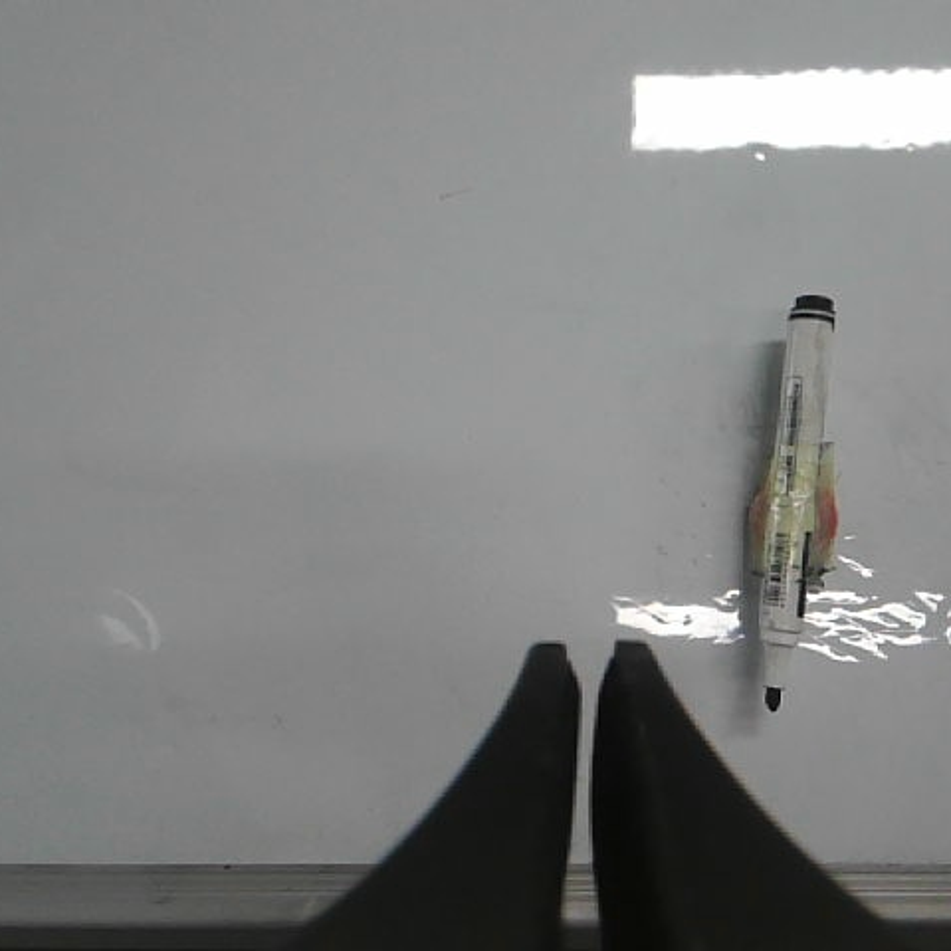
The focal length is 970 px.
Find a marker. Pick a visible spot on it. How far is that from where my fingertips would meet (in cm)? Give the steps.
Where the fingertips would meet: at (586, 713), depth ~ 11.6 cm
Marker: at (793, 510), depth ~ 31.5 cm
Forward = object depth - fingertip depth = 31.5 - 11.6 = 19.9 cm
Right of the fingertips ~ 6.6 cm
Down from the fingertips ~ -0.9 cm
Straight-line distance = sqrt(forward**2 + right**2 + down**2) = sqrt(19.9**2 + 6.6**2 + (-0.9)**2) = 21.0 cm
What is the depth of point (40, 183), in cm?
35.0
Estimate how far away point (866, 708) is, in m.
0.335
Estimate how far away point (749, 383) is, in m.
0.347
